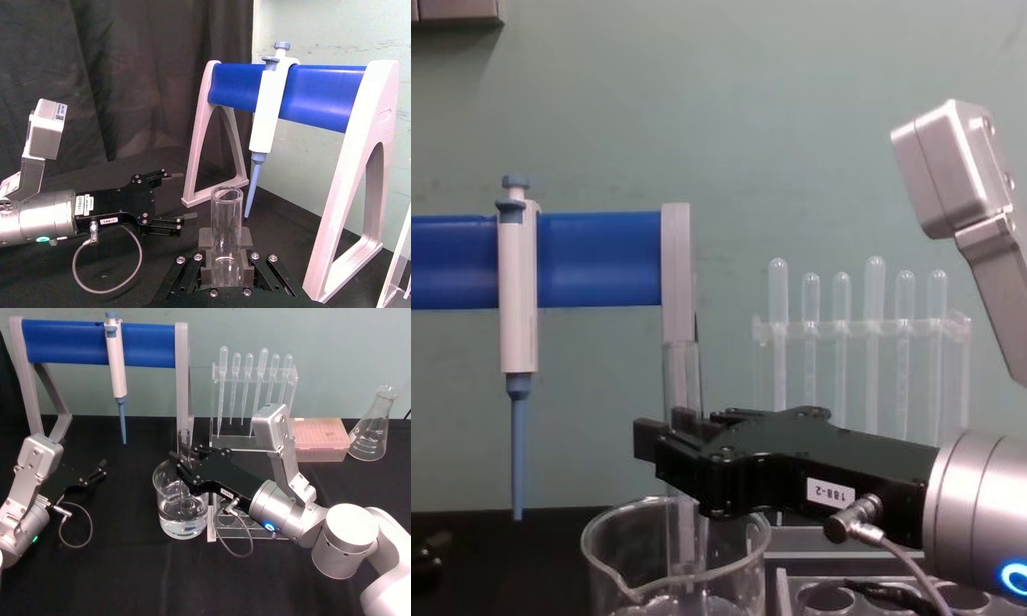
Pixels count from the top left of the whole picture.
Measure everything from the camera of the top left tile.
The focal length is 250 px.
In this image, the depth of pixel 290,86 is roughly 319 millimetres.
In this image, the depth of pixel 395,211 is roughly 635 millimetres.
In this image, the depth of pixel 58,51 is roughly 589 millimetres.
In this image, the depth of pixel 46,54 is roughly 576 millimetres.
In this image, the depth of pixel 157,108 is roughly 794 millimetres.
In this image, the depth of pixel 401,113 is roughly 570 millimetres.
